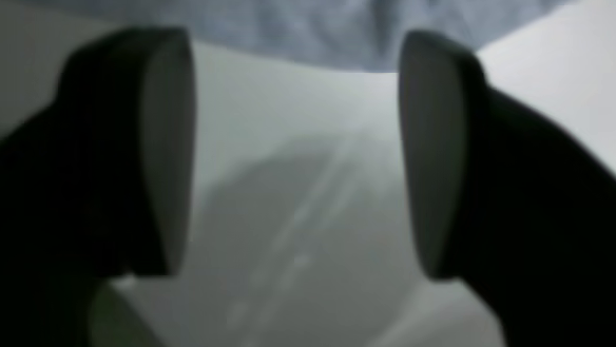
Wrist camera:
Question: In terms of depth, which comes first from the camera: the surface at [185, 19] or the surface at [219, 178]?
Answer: The surface at [185, 19].

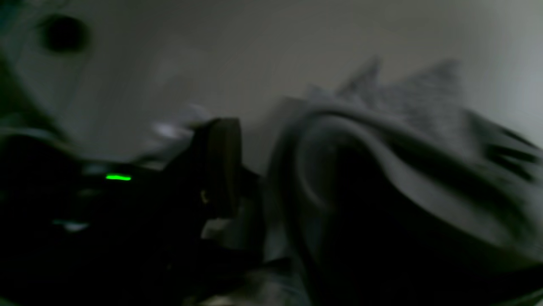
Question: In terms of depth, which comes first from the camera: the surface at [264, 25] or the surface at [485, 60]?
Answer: The surface at [485, 60].

